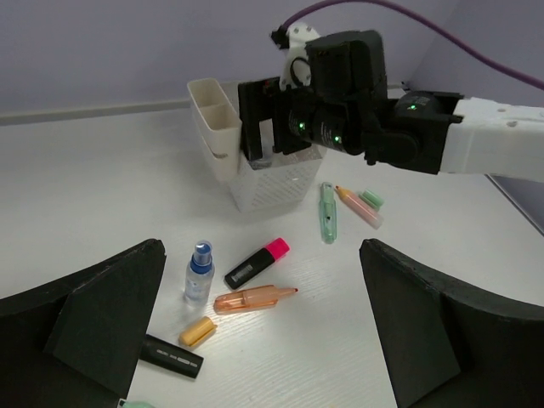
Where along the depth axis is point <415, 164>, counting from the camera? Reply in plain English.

32.1 cm, roughly.

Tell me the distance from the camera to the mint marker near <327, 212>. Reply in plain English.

Around 56.0 cm.

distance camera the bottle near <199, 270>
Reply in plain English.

I'd say 35.3 cm.

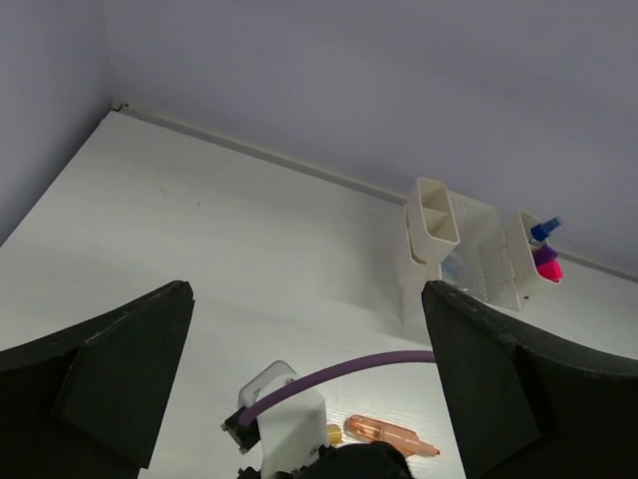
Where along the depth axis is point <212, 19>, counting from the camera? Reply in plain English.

52.7 cm, roughly.

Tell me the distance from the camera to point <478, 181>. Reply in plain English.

Around 69.9 cm.

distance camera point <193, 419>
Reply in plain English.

I'd say 39.1 cm.

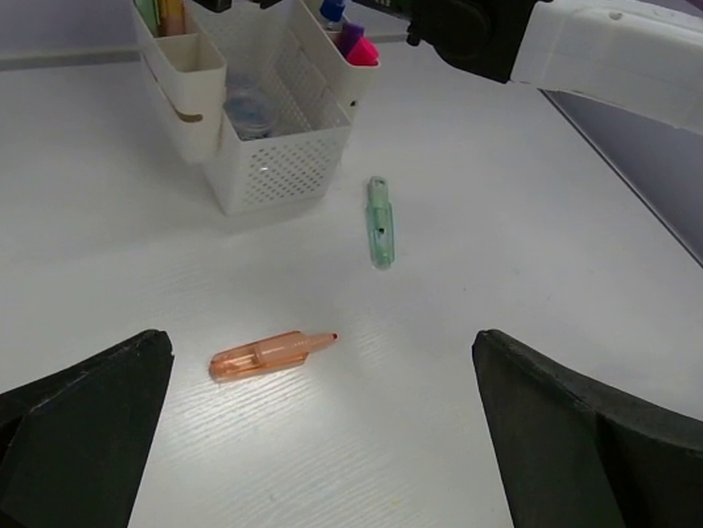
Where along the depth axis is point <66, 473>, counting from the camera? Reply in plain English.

9.4 cm, roughly.

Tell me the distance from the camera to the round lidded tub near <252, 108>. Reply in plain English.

Around 54.5 cm.

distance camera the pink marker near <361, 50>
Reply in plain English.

I'd say 50.0 cm.

